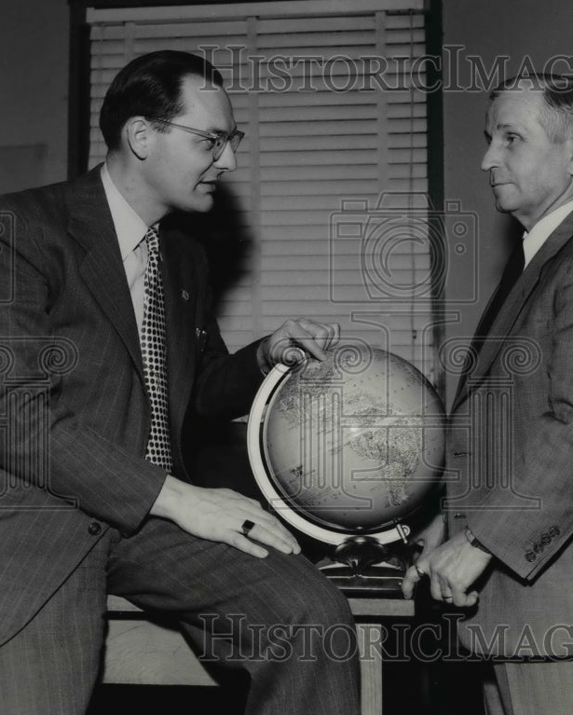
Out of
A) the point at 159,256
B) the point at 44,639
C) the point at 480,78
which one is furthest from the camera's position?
the point at 480,78

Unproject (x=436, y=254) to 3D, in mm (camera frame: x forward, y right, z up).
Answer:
(3619, 593, 405)

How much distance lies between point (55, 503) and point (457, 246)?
2.09 metres

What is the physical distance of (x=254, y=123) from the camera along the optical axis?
12.2 ft

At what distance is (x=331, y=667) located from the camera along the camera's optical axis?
2008mm

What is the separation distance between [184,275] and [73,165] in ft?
4.34

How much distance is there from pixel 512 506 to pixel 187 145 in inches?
51.2

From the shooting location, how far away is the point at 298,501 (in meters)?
2.35

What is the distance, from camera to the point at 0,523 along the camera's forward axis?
7.13 ft

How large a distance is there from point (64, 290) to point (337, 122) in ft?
5.85

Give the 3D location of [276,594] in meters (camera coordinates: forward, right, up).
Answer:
(2.06, -0.02, -0.53)

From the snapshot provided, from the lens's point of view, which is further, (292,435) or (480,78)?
(480,78)

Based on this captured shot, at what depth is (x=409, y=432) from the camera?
2.28 meters

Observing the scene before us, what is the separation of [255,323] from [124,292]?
140 centimetres

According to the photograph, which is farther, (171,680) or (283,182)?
(283,182)

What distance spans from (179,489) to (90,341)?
1.41 feet

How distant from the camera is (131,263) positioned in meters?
2.49

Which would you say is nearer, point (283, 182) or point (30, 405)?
point (30, 405)

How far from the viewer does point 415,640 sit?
3.39 meters

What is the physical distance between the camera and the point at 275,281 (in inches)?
146

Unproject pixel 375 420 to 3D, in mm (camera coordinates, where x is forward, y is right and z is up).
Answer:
(2277, 222, -157)

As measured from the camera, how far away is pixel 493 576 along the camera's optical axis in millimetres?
2167

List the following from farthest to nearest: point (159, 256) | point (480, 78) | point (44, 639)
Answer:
point (480, 78) → point (159, 256) → point (44, 639)
